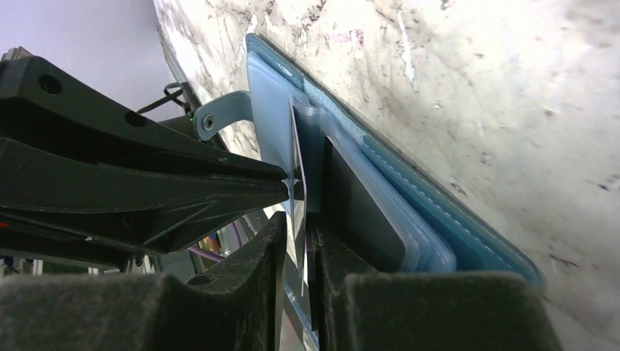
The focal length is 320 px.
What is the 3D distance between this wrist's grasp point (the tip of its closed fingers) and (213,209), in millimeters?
45

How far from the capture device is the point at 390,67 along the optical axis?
0.285 ft

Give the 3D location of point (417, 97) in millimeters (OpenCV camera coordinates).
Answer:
(27, -21, 82)

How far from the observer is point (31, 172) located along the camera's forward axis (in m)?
0.103

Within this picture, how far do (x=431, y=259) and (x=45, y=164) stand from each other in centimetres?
12.5

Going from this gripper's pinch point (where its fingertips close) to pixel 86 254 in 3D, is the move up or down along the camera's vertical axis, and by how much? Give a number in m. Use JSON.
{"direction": "down", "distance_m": 0.018}

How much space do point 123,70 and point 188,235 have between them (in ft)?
1.877

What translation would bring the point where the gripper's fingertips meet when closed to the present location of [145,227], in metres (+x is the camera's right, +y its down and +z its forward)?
(-0.073, 0.006, 0.003)

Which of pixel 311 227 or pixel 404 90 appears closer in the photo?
pixel 404 90

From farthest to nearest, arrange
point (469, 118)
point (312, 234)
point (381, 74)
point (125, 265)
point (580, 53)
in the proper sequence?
point (125, 265) → point (312, 234) → point (381, 74) → point (469, 118) → point (580, 53)

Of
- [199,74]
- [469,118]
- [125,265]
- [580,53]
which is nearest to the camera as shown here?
[580,53]

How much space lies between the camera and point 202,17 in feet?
0.837

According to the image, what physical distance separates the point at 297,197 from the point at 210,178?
1.63 inches

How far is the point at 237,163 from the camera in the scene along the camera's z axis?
161mm

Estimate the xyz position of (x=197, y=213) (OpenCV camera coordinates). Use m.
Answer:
(-0.056, 0.017, 0.154)

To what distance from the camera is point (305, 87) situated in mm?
128

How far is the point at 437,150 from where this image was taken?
8.1cm

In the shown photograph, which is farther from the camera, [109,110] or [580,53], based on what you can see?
[109,110]

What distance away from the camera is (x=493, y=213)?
7.2 cm

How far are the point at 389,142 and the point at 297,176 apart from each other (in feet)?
0.187

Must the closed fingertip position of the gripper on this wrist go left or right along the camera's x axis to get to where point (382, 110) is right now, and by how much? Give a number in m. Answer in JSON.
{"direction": "right", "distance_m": 0.028}

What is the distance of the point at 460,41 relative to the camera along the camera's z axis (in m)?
0.066

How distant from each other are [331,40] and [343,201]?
5.7 cm

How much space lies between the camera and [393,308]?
3.1cm

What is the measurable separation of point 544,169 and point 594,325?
0.105ft

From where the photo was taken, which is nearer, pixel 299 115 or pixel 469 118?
pixel 469 118

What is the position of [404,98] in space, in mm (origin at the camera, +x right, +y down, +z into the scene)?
(25, -22, 86)
